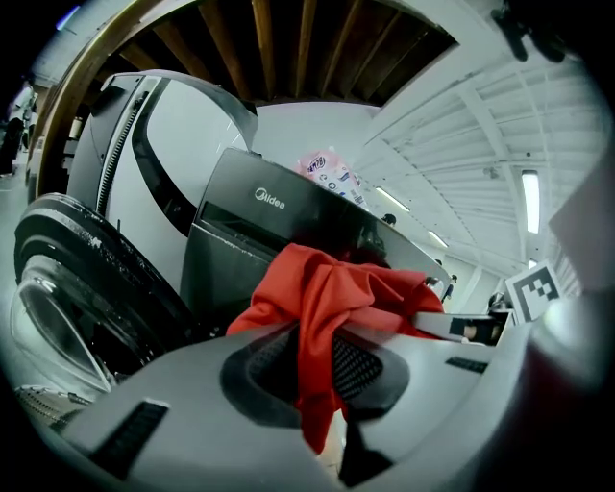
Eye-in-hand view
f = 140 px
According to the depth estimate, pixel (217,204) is 0.2 meters from the camera.
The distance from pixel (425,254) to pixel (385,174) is 3.6 meters.
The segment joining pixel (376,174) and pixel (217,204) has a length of 4.0 meters.
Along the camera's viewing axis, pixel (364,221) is 0.2 meters out.
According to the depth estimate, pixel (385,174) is 3.0 meters from the camera.
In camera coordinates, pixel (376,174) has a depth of 3.2 meters.
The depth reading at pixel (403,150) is 1.9 meters.
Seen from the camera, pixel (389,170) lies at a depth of 2.7 meters.
